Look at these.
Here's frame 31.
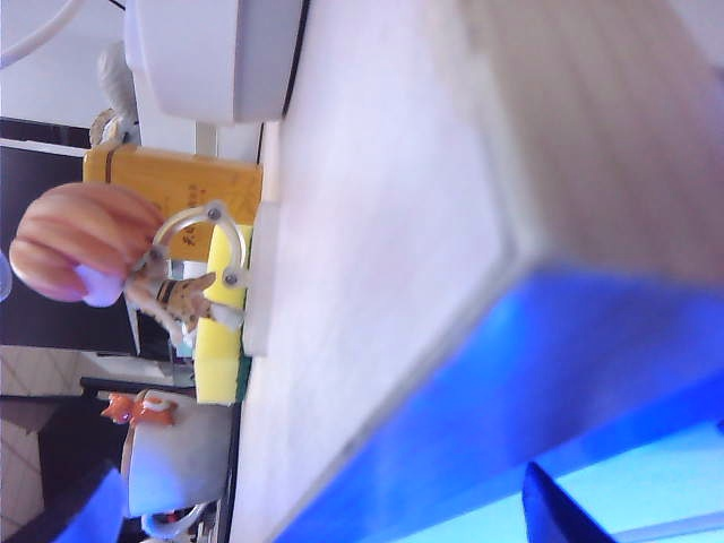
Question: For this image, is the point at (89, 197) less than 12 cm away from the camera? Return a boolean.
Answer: false

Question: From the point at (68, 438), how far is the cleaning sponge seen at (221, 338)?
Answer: Roughly 151.5 cm in a straight line.

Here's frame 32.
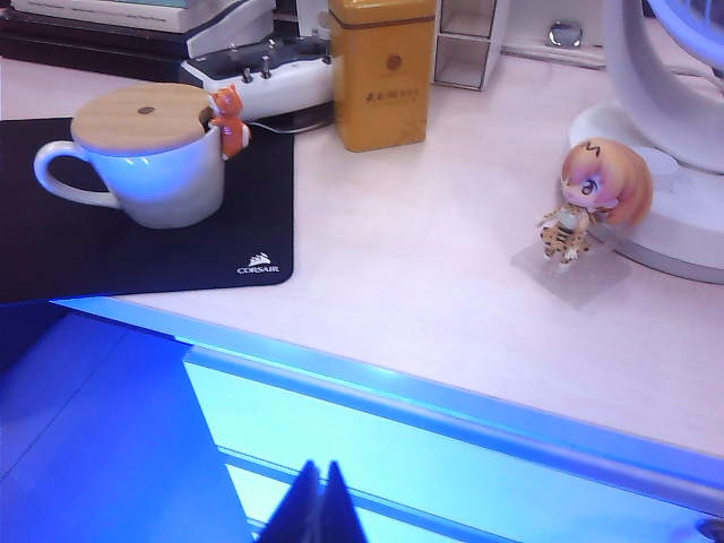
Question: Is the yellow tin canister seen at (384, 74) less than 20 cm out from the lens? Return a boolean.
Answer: false

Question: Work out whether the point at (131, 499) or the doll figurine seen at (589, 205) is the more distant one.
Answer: The point at (131, 499) is further away.

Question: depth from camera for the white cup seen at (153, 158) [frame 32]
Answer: About 35.0 cm.

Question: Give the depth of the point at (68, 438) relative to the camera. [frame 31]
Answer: Close to 151.1 cm.

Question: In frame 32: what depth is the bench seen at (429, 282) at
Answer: Around 36.9 cm.

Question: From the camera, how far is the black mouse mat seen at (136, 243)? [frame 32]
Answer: Around 39.2 cm.

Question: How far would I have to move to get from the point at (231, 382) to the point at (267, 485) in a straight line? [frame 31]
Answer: Roughly 18.7 cm.

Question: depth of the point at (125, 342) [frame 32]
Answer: About 130.9 cm.

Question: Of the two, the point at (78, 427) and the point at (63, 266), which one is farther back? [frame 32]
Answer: I'd go with the point at (78, 427).

